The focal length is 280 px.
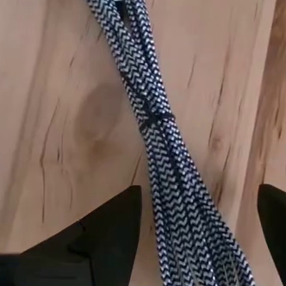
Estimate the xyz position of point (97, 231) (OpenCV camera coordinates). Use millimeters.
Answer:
(-11, 21, 68)

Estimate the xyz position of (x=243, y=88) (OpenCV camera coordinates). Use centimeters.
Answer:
(4.4, -2.4, 11.9)

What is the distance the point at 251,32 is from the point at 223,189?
7.2 centimetres

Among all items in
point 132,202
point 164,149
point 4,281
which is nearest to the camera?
point 4,281

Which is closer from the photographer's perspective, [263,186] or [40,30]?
[263,186]

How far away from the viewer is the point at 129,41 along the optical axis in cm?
11.6

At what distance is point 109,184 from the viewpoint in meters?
0.117

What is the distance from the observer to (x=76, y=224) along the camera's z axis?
73 millimetres

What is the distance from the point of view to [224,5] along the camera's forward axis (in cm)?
12.3

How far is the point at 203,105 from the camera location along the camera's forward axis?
119mm

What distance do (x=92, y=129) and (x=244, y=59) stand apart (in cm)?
7.4

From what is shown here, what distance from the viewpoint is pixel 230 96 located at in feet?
0.390

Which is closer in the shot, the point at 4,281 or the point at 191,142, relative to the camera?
the point at 4,281

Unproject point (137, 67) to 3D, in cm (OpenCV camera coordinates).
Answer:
(-0.2, -3.1, 11.5)

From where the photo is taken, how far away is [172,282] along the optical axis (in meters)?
0.107

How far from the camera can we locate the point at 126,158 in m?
0.118

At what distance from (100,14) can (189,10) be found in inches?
1.54

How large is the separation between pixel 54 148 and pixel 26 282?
85 millimetres

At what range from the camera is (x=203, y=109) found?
0.389ft

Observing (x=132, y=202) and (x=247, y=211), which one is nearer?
(x=132, y=202)

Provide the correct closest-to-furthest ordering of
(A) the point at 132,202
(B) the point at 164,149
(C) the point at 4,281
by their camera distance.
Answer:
(C) the point at 4,281
(A) the point at 132,202
(B) the point at 164,149

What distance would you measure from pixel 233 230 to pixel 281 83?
0.223 feet

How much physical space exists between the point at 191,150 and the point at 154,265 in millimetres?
50
